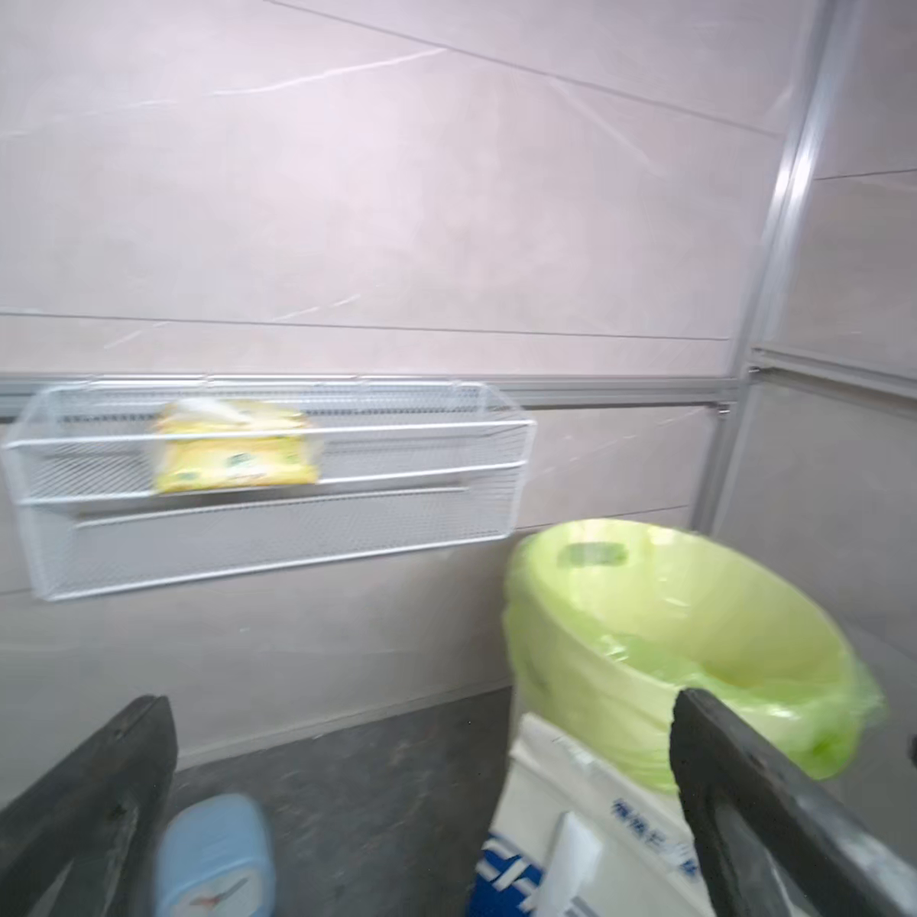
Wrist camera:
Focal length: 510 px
If you start at the yellow tissue pack and move toward the pale blue alarm clock in the picture, do you go down or up? Answer: down
Would a finger opening of 1.2 inches be too small for the yellow tissue pack? Write 1 for yes and 0 for no. Answer: 1
